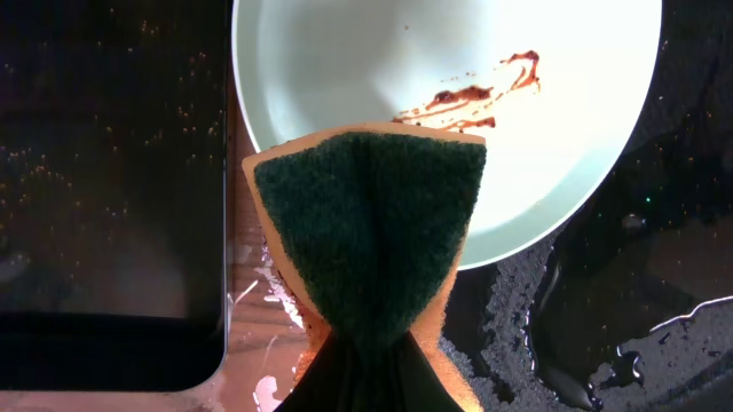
For this photo, is the spot at pixel (276, 366) or the spot at pixel (110, 97) closer to the camera? Tell me briefly.
The spot at pixel (110, 97) is the nearer one.
Which is at less depth: the spot at pixel (10, 267) or the spot at pixel (643, 298)? Tell me briefly.
The spot at pixel (10, 267).
What's the z-distance of the spot at pixel (75, 229) from the camera (metres)? Tell me briefly.
Depth: 0.179 m.
Quick one: depth of the spot at pixel (72, 171) (metres)? Tell me briefly.
About 0.173 m.
